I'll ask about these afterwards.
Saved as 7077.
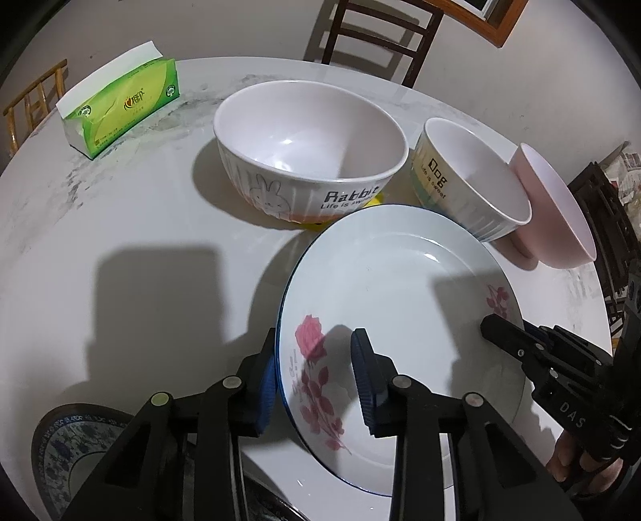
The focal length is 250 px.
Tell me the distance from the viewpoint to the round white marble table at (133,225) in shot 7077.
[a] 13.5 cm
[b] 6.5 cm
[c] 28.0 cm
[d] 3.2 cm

a

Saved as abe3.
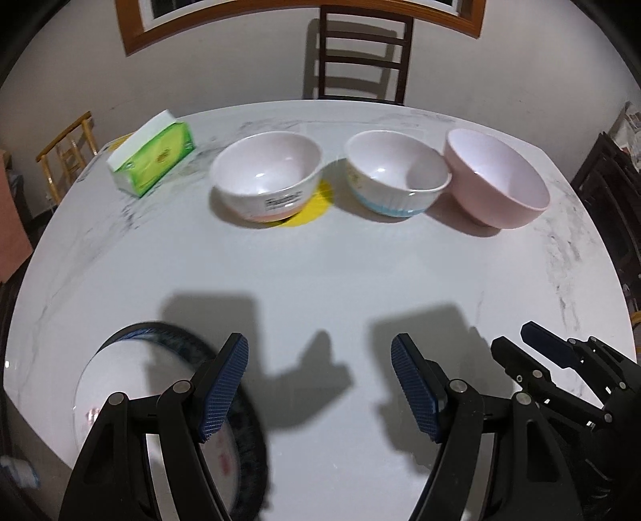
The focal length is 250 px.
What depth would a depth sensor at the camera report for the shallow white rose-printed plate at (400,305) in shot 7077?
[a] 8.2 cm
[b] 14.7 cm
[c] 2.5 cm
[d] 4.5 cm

b

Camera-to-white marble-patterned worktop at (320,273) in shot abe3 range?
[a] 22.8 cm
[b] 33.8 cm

a

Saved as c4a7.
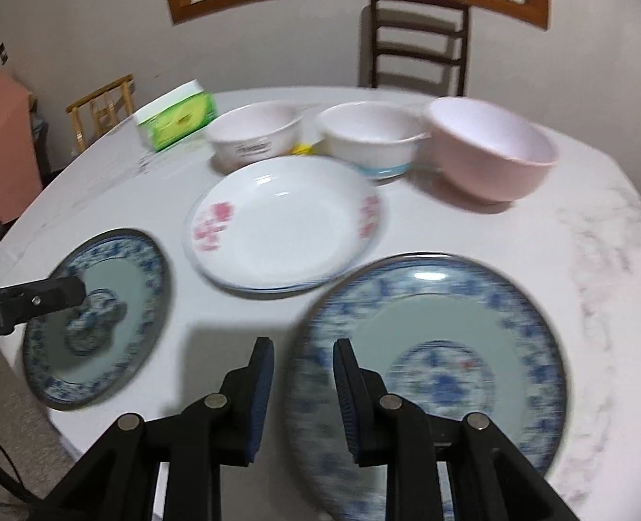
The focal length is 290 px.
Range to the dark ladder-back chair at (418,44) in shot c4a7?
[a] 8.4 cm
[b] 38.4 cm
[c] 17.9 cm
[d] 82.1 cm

d

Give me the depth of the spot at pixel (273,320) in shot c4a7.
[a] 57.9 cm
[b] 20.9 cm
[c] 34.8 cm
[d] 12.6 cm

b

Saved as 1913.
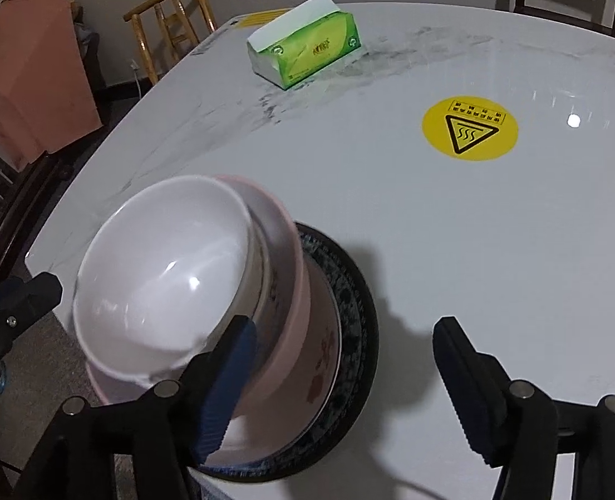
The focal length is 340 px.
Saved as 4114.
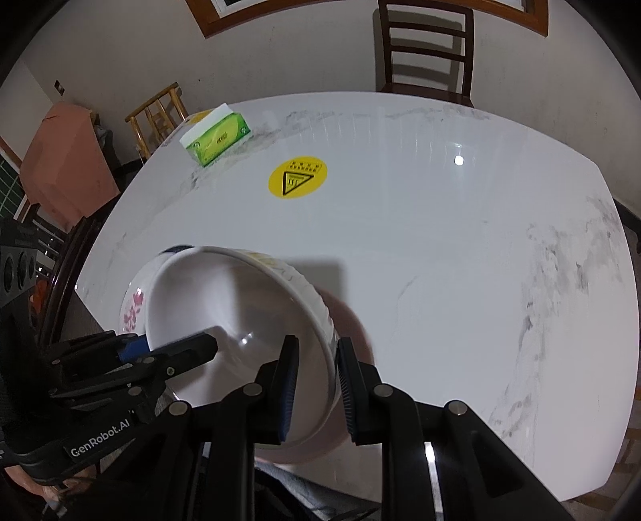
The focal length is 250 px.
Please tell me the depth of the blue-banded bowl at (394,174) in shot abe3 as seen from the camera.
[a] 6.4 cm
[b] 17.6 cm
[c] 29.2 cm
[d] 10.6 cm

c

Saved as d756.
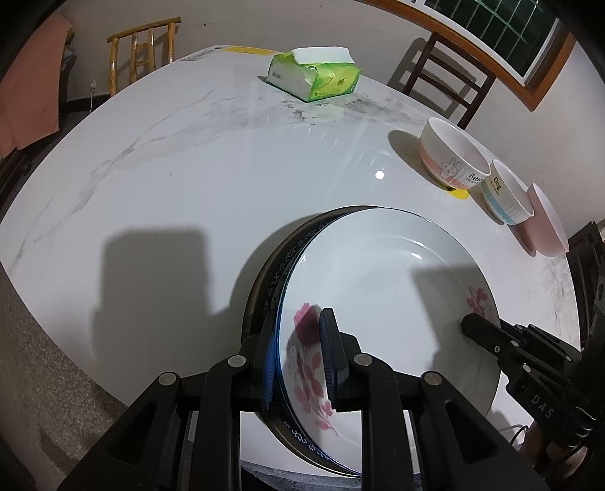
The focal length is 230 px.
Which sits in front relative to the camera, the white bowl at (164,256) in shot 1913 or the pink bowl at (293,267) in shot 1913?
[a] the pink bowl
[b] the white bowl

a

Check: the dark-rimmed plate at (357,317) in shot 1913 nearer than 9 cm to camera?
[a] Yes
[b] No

b

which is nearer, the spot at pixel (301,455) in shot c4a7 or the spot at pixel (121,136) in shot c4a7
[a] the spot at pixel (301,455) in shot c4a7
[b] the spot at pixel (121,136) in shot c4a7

a

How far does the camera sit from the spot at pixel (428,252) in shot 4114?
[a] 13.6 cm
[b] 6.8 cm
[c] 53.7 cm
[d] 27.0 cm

d

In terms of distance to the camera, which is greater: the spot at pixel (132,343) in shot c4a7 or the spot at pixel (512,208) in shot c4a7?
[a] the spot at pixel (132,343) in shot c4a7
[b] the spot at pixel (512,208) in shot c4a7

b

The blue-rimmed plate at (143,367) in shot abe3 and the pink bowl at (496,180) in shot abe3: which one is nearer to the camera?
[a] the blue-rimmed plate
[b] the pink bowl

a

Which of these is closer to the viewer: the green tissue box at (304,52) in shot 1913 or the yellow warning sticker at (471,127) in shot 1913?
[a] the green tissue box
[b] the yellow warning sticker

b

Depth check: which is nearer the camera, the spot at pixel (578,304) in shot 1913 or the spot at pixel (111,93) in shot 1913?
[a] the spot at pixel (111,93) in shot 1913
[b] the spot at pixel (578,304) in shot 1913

b

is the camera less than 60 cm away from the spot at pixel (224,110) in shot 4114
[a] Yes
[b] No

a

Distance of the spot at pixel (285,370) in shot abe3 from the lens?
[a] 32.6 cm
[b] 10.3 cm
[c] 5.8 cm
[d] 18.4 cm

d

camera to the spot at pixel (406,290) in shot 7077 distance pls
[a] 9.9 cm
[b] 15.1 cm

b

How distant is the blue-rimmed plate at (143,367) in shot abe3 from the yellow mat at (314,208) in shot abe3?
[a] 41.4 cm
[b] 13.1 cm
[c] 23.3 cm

c

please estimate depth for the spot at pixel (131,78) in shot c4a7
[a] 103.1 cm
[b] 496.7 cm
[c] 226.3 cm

a

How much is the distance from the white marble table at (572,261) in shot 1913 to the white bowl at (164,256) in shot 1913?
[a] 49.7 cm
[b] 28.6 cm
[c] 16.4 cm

b

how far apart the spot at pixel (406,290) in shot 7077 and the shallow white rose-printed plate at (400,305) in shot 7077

1.1 cm

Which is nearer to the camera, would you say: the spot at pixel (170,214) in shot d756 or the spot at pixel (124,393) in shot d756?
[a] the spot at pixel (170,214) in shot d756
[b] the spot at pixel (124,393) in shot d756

b

